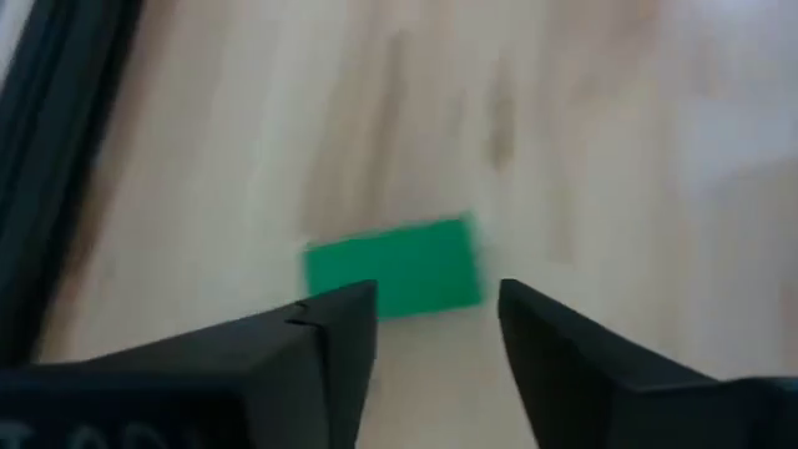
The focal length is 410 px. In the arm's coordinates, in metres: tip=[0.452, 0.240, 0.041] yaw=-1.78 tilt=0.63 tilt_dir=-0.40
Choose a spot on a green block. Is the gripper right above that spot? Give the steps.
Green block: at (417, 257)
Going straight down, the gripper lands at: (423, 306)
Error right in the picture ≈ -0.001 m
Error up in the picture ≈ 0.016 m
Picture right, in the arm's axes = (cos(yaw), sin(yaw)) = (cos(-1.78), sin(-1.78)) = (-0.208, -0.978)
Picture up, in the arm's axes = (-sin(yaw), cos(yaw)) = (0.978, -0.208)
Move = error right × picture right + error up × picture up = -0.001 × (-0.208, -0.978) + 0.016 × (0.978, -0.208) = (0.016, -0.002) m
Target = tip + move = (0.452, 0.240) + (0.016, -0.002) = (0.468, 0.238) m
Length of the move = √(0.016² + (-0.002)²) = 0.016 m
Lined up (within 0.02 m)? 0.016 < 0.02, so yes
